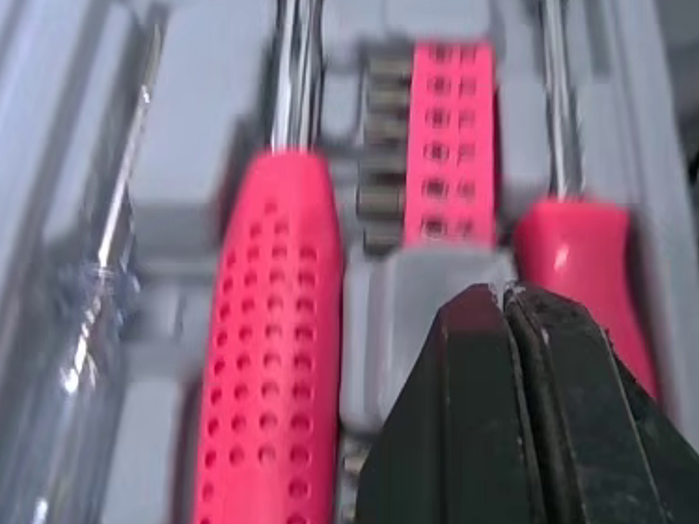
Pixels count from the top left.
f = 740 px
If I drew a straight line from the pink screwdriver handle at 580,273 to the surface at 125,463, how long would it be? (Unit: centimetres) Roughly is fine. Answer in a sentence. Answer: Between the pink screwdriver handle at 580,273 and the surface at 125,463, the distance is 8 cm.
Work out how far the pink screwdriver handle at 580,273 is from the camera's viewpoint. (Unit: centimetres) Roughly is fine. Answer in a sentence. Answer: The pink screwdriver handle at 580,273 appears at a camera distance of 12 cm.
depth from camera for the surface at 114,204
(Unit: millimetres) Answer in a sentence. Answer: The range from the camera to the surface at 114,204 is 137 mm.
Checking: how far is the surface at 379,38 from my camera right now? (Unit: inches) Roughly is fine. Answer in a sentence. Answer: The surface at 379,38 is at a depth of 6 in.
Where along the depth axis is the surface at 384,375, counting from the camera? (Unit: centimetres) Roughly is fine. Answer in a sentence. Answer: The surface at 384,375 has a depth from the camera of 11 cm.
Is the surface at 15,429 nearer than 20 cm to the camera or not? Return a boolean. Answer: true
